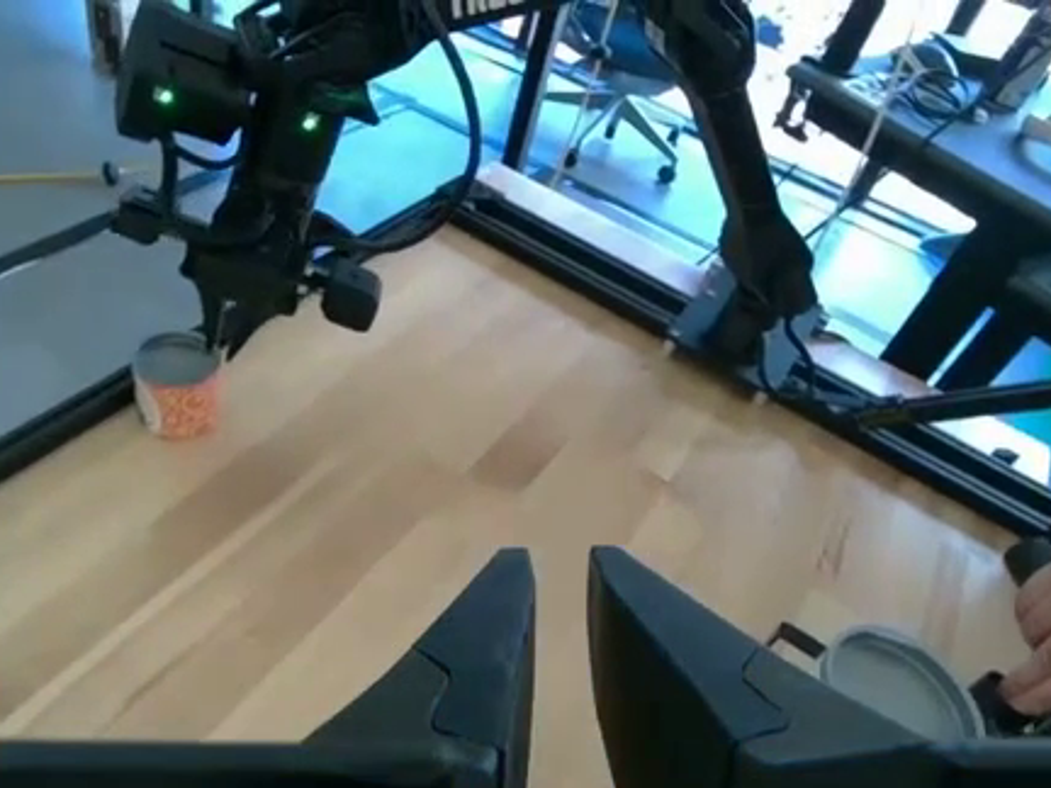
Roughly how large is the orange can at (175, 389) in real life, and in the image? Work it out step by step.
Real size ≈ 8.1 cm
Edges: (175, 334), (175, 438)
Apparent size = 438 - 334 = 104 px
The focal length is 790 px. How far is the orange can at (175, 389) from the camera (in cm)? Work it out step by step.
Depth = focal length × real size / apparent size = 790 × 8.1 / 104 = 61.5 cm
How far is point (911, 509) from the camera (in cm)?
75.1
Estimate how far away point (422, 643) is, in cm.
7.5
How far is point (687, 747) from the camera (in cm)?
6.5
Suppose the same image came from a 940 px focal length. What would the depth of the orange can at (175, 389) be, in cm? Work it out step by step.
Depth = focal length × real size / apparent size = 940 × 8.1 / 104 = 73.2 cm
